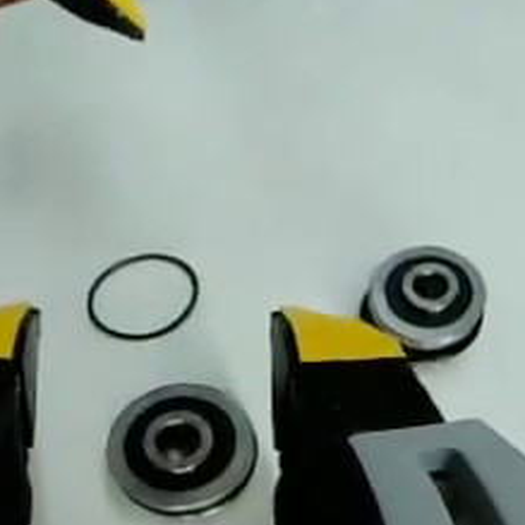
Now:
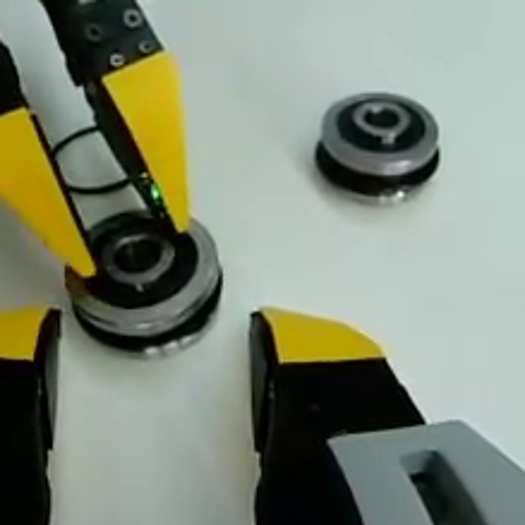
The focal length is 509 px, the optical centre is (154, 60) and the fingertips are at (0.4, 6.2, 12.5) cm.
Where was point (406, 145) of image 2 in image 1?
[454, 316]
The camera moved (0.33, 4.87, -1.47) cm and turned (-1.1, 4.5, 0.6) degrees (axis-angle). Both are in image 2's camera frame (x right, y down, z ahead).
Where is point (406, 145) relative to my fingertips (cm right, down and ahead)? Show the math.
Match in image 1: (454, 316)
Lens distortion: too large to triangulate
Estimated depth ≈ 14.6 cm
Right of the camera ≈ 8.0 cm
Down from the camera ≈ 2.7 cm
Offset = (right, down, depth) - fingertips = (8.0, 2.7, 14.6) - (0.4, 6.2, 12.5) = (7.6, -3.5, 2.1) cm
Between the fingers? no
